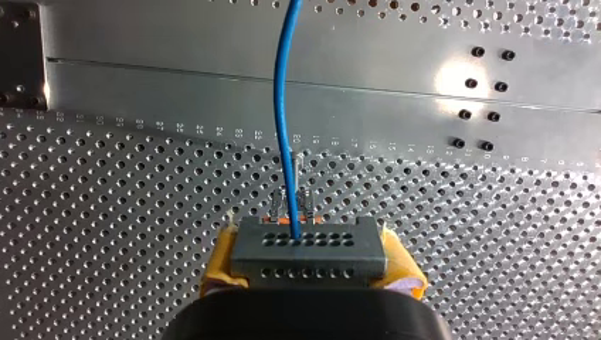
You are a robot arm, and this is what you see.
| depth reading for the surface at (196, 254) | 48.2 cm |
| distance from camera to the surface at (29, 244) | 47.2 cm |
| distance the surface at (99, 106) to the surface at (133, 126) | 3.7 cm |
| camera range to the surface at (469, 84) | 42.0 cm |
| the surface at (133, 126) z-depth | 43.4 cm |
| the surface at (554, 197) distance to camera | 46.3 cm |
